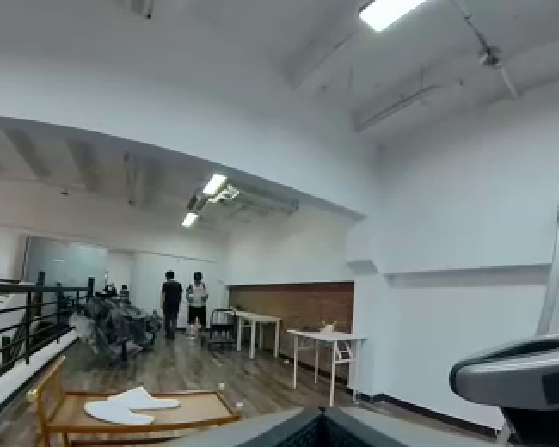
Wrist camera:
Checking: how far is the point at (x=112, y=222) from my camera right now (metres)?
Roughly 6.140 m.

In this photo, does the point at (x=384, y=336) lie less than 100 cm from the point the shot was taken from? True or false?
False.

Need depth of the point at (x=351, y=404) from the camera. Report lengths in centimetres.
Roughly 220.5 cm.

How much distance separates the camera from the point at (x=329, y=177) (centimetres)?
Roughly 266.5 cm.

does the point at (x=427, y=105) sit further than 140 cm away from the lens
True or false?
True.

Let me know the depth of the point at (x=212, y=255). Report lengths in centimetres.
Roughly 669.1 cm.

